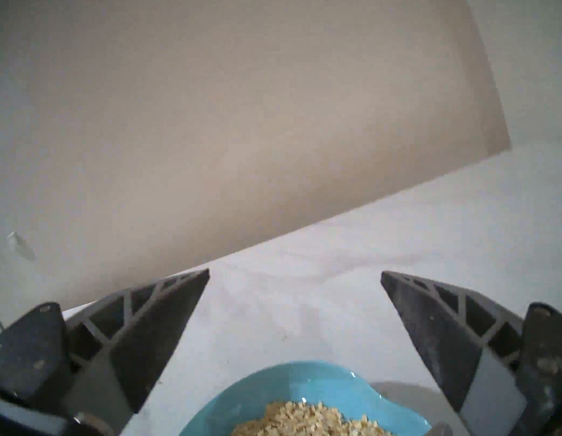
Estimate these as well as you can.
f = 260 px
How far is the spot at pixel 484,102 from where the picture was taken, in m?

Looks like 0.779 metres.

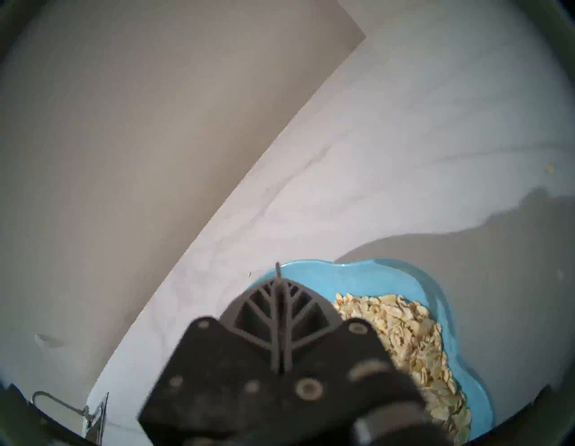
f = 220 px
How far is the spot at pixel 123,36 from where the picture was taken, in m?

Looks like 0.561 metres.

